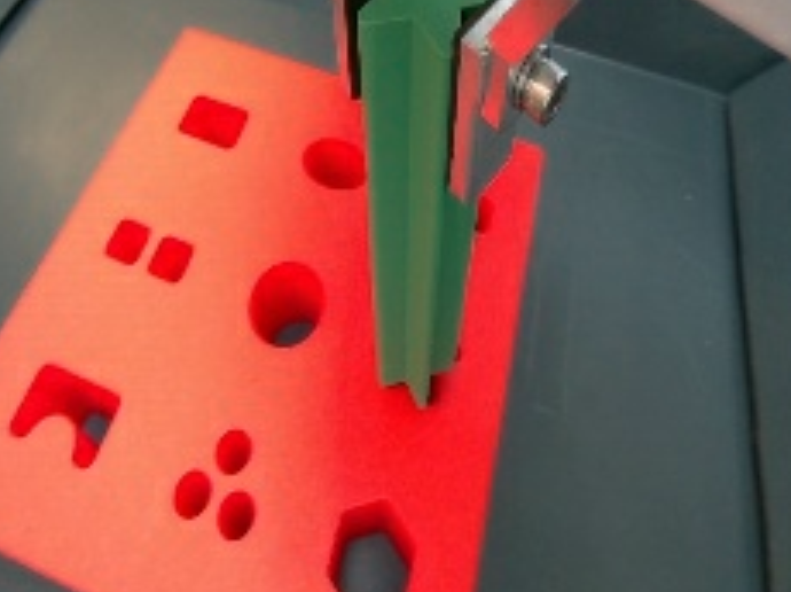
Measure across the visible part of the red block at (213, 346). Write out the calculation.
True span ~ 23.0 cm
Opposite edges: (31, 279), (493, 450)
Span in pixels = sqrt((493 - 31)**2 + (450 - 279)**2) = 493 px
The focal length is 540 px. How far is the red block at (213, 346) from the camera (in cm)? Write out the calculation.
Distance from the camera = focal length * true span / span in pixels = 540 * 23.0 / 493 = 25.2 cm
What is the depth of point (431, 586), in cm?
21.3
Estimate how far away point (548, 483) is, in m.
0.279
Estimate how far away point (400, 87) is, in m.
0.140
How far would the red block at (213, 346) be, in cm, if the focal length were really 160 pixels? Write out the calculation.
Distance from the camera = focal length * true span / span in pixels = 160 * 23.0 / 493 = 7.5 cm
